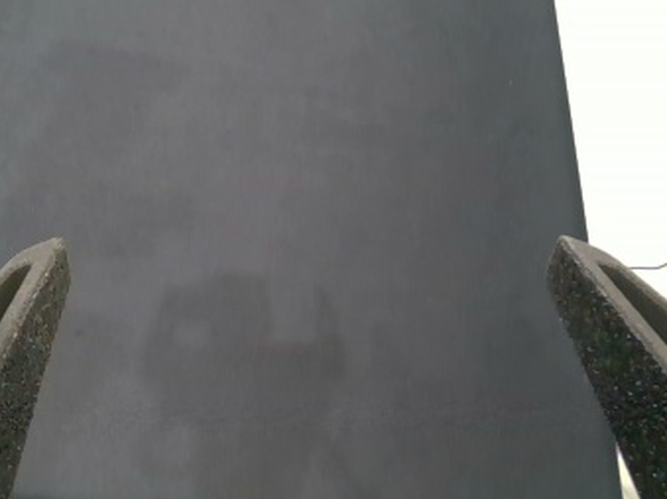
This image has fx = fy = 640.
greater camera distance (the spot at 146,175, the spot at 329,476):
spot at 146,175
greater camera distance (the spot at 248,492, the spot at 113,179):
spot at 113,179
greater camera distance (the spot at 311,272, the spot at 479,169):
spot at 479,169
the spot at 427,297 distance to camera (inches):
18.3
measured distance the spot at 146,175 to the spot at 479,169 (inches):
10.2
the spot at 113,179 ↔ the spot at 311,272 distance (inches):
6.2
